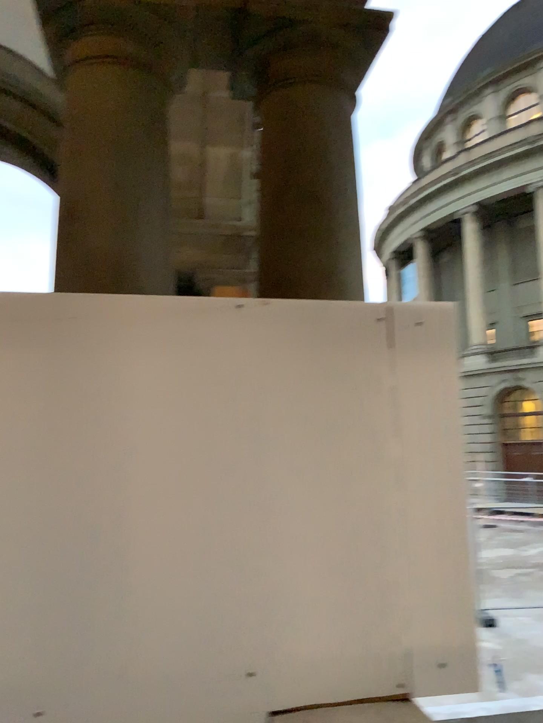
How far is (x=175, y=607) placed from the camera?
1.54 m

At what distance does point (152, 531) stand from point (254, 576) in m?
0.30

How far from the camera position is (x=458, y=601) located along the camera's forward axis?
66.1 inches

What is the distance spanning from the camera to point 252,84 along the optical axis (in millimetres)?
2201

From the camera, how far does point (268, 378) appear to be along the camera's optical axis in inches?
66.3

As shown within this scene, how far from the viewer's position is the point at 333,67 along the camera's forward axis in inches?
80.1

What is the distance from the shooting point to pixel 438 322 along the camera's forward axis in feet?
5.85

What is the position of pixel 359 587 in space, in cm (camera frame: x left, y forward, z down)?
(-24, 163, 64)

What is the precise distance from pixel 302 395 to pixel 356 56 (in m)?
1.23

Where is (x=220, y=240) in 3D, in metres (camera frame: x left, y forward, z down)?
(0.41, 4.95, -0.94)

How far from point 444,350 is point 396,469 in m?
0.38

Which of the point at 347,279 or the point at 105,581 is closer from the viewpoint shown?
the point at 105,581

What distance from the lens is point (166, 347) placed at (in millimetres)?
1646

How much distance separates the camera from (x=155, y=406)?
162 centimetres

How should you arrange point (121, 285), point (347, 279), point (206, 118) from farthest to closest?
point (206, 118)
point (347, 279)
point (121, 285)

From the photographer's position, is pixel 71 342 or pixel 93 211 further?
pixel 93 211

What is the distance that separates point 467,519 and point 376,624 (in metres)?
0.39

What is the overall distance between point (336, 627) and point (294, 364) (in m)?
0.72

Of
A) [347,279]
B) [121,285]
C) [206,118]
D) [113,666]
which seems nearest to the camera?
[113,666]

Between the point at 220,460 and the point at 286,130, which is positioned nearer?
the point at 220,460

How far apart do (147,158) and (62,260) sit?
0.43 meters

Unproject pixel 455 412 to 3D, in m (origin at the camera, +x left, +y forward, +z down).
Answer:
(-0.54, 1.77, 0.17)

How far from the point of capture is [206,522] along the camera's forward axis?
1.59 metres
